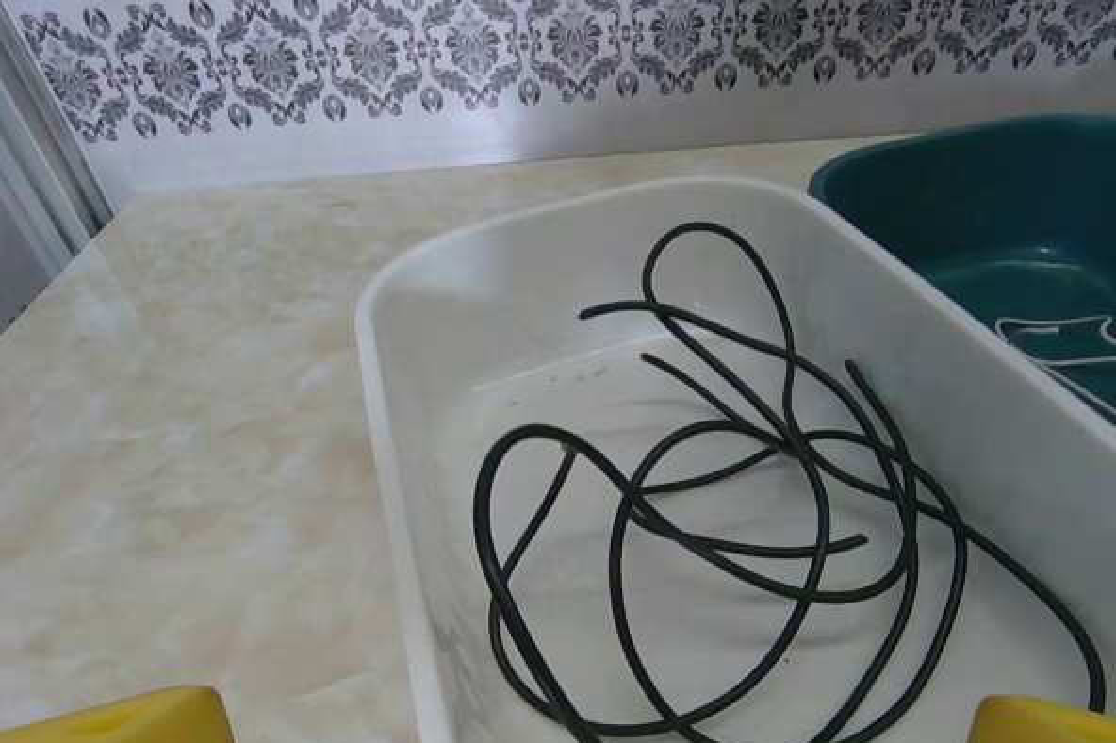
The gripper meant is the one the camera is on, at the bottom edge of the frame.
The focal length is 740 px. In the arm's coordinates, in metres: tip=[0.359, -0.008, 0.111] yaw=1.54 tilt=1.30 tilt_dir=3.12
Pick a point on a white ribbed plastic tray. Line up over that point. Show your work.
White ribbed plastic tray: pixel (475, 340)
Going straight down, the gripper lands: below the image
Offset right in the image ≈ -0.048 m
Offset up in the image ≈ 0.196 m
Image right, in the arm's axes = (cos(yaw), sin(yaw)) = (cos(1.54), sin(1.54)) = (0.031, 1.000)
Image up, in the arm's axes = (-sin(yaw), cos(yaw)) = (-1.000, 0.031)
Move = offset right × image right + offset up × image up = -0.048 × (0.031, 1.000) + 0.196 × (-1.000, 0.031) = (-0.197, -0.042) m
New position = tip + move = (0.359, -0.008) + (-0.197, -0.042) = (0.162, -0.050) m
Length of the move = √((-0.197)² + (-0.042)²) = 0.201 m
Lined up to begin with (within 0.02 m)? 0.201 ≥ 0.02, so no
